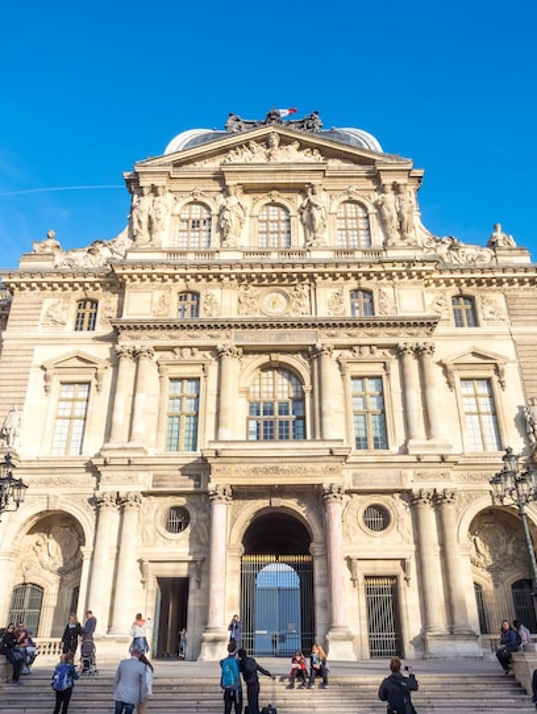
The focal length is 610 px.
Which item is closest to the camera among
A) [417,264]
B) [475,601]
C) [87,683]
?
[87,683]

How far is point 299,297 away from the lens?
30.3m

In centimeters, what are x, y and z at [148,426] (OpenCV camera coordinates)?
(-547, 317, 2776)

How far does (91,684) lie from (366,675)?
300 inches

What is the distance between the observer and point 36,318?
31.0 meters

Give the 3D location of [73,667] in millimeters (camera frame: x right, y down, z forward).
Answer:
(-4270, 6788, 13242)

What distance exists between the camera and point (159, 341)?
1146 inches

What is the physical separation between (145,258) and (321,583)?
17979mm

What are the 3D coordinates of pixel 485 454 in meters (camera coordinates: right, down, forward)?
(9.68, 4.35, 27.01)

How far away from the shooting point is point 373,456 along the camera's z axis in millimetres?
26395

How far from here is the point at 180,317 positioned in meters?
29.8

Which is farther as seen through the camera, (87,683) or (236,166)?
(236,166)

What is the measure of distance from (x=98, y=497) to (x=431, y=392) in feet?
50.8

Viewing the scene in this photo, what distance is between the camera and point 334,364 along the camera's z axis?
94.2 ft

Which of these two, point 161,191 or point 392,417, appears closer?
point 392,417

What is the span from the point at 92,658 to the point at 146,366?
13.4 m

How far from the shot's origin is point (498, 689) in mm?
15775

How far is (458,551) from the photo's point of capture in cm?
2523

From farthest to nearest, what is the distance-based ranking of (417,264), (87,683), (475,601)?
(417,264)
(475,601)
(87,683)

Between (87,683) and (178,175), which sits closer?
(87,683)

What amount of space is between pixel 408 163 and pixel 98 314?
18.4 metres

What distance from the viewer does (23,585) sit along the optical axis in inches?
1041

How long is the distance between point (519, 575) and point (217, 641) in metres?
13.3
